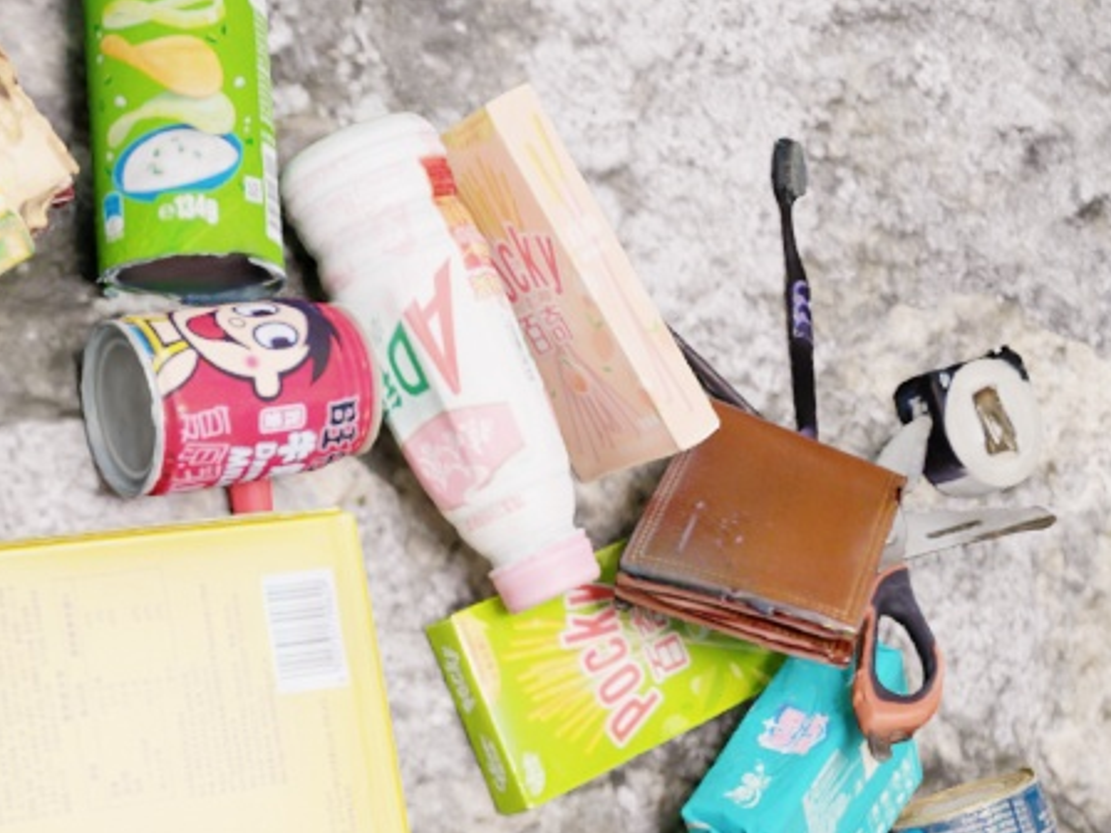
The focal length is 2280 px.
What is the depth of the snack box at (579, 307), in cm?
93.0
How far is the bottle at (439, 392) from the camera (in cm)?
89.6
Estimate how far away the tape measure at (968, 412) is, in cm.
108.9
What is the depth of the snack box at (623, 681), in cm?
95.3
